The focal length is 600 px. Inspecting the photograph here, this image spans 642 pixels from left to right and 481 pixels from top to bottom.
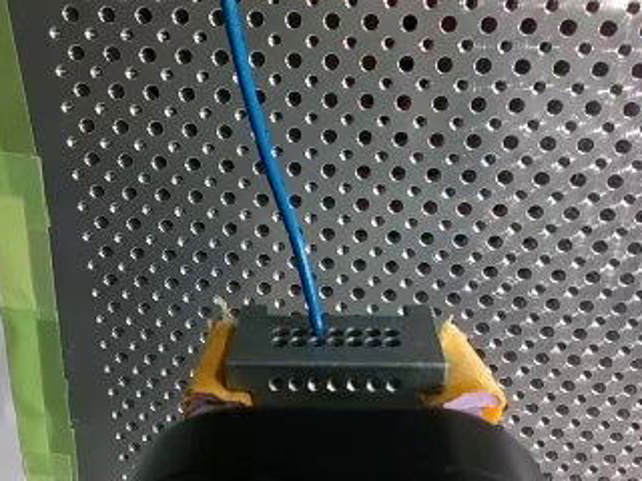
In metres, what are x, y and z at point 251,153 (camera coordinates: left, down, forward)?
(0.040, -0.050, 0.350)

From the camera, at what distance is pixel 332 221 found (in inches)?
14.29

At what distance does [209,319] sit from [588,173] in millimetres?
248

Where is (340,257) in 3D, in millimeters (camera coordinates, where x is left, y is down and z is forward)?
(-12, 11, 372)

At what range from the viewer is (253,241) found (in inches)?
14.67

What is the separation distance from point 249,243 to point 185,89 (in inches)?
3.89

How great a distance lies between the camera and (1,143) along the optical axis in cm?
36.1

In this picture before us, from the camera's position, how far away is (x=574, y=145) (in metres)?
0.332

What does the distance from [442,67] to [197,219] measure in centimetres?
16.8

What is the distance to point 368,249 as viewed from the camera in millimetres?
368

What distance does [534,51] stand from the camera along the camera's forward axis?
12.42 inches

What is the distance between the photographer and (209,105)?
341 mm

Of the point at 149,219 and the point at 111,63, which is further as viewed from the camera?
the point at 149,219

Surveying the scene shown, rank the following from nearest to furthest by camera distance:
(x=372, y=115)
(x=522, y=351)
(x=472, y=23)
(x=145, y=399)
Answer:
1. (x=472, y=23)
2. (x=372, y=115)
3. (x=522, y=351)
4. (x=145, y=399)

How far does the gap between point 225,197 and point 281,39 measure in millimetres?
98

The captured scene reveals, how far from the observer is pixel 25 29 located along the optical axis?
33.4 cm

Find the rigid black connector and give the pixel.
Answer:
[336, 361]

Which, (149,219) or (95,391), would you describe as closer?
(149,219)
